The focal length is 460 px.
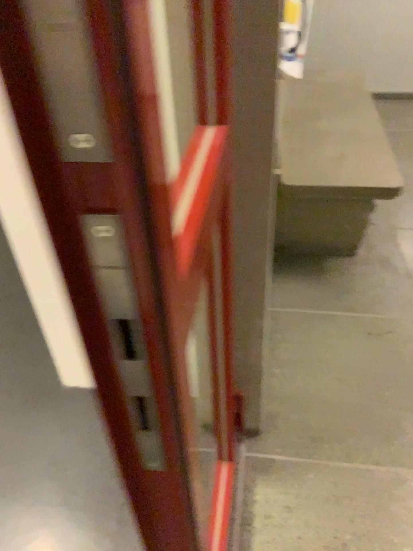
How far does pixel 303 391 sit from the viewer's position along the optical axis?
1.65 metres

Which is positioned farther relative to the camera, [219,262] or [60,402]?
[60,402]

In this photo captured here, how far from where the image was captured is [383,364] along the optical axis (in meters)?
1.74

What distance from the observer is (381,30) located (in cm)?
373

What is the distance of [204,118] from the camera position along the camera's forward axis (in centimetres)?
73

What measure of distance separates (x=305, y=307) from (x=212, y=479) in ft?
3.04

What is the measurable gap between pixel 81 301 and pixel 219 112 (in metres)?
0.50

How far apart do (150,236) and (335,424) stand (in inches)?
55.2

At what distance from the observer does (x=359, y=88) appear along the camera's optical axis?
2.89 metres

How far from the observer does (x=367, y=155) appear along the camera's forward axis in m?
2.12

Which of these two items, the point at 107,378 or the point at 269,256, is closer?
the point at 107,378

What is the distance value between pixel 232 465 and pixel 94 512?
425 millimetres

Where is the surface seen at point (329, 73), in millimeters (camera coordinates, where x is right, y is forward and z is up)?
(852, 3191, 1354)

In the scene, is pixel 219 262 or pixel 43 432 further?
pixel 43 432

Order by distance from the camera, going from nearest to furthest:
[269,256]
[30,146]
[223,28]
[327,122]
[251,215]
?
1. [30,146]
2. [223,28]
3. [251,215]
4. [269,256]
5. [327,122]

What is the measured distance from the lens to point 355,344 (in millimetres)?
1823

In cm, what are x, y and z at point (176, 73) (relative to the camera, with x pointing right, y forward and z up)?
(-5, 84, 35)

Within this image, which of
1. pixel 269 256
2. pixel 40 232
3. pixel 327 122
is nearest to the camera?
pixel 40 232

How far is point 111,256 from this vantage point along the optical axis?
0.34 metres

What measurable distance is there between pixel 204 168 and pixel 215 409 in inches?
29.7

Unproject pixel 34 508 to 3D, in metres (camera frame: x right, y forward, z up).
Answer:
(-0.51, 1.37, -0.71)

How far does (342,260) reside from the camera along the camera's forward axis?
225 cm

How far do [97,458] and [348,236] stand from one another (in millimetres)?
1494
